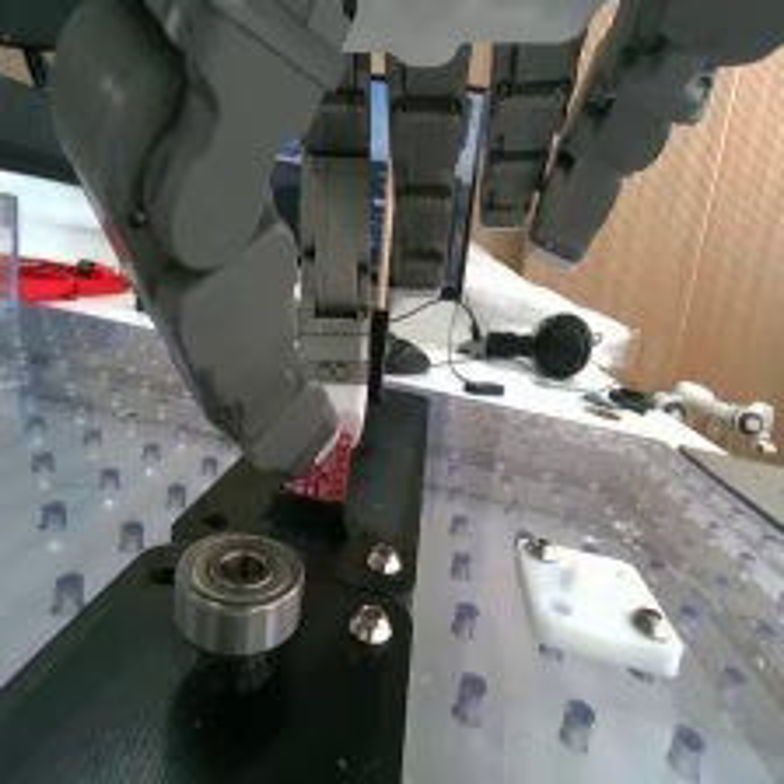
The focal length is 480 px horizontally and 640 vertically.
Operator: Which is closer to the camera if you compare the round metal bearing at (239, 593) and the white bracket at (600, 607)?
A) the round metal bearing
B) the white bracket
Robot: A
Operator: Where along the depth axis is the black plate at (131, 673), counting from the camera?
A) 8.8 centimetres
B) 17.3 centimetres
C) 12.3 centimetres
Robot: A
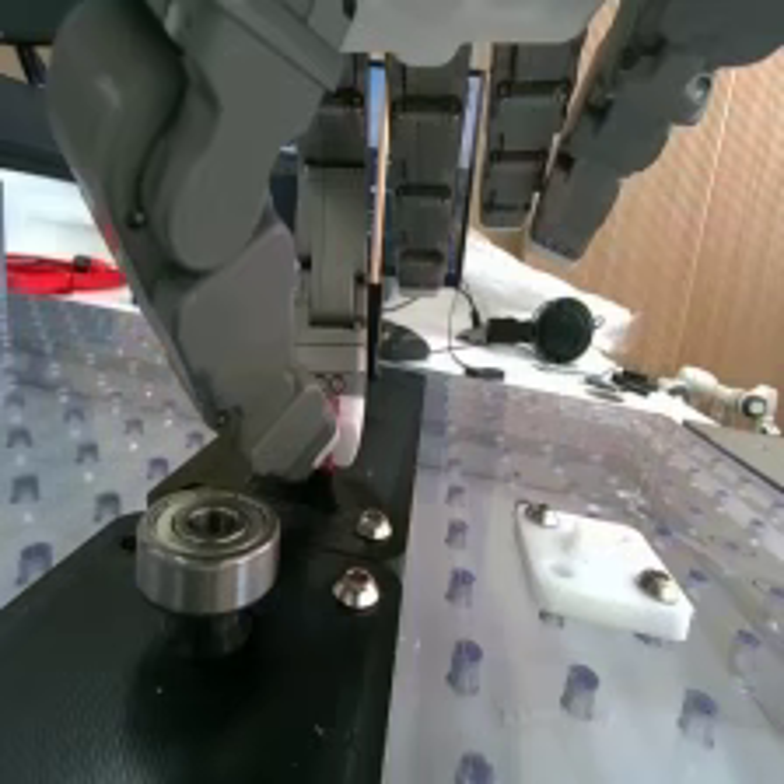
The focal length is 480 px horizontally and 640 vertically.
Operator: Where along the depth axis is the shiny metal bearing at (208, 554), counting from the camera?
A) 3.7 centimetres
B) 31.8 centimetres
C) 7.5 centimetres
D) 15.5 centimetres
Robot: C
